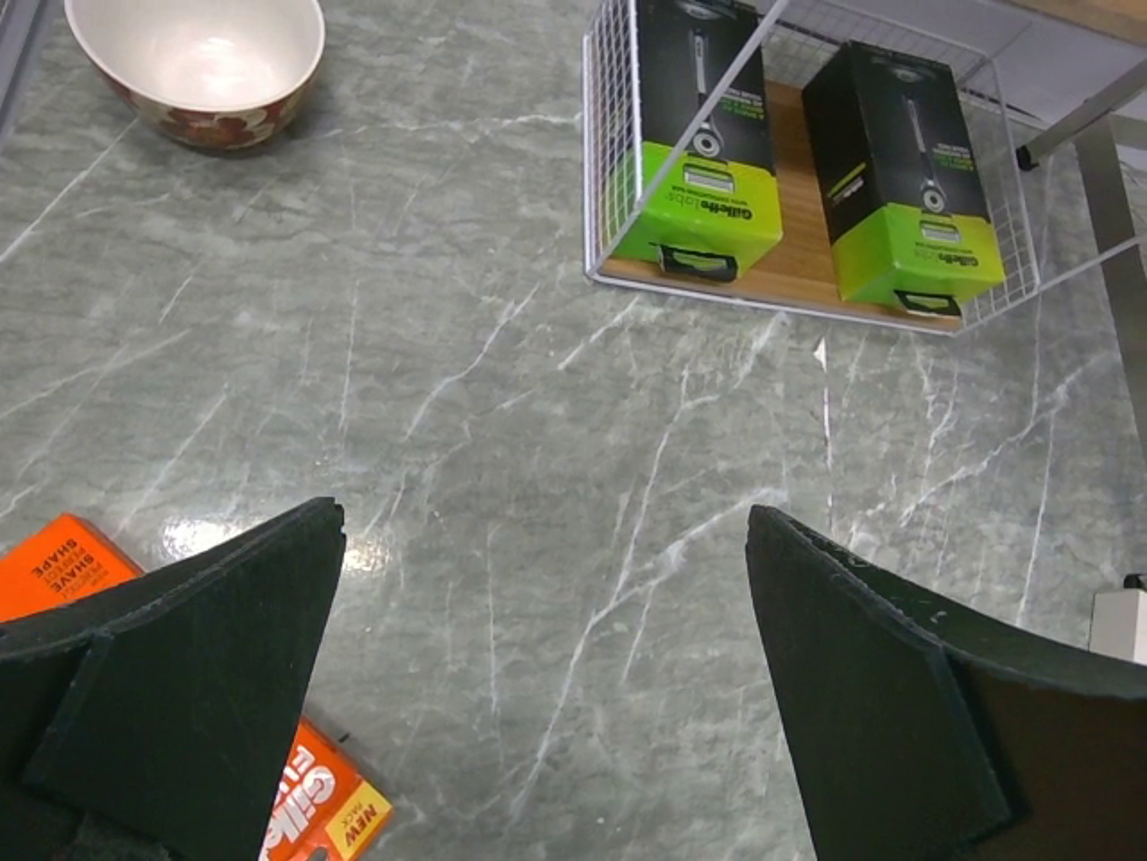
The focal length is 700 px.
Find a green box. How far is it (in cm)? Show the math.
Pixel: (902, 192)
Endpoints: (873, 48), (928, 313)
Apparent size = sqrt((928 - 873)**2 + (313 - 48)**2) = 271 px
Physical size ~ 19.9 cm
Distance from the camera = focal length * physical size / apparent size = 700 * 19.9 / 271 = 51.4 cm
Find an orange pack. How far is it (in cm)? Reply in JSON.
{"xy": [328, 808], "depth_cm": 30.9}
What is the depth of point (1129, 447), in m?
0.575
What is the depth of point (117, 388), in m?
0.348
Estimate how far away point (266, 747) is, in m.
0.114
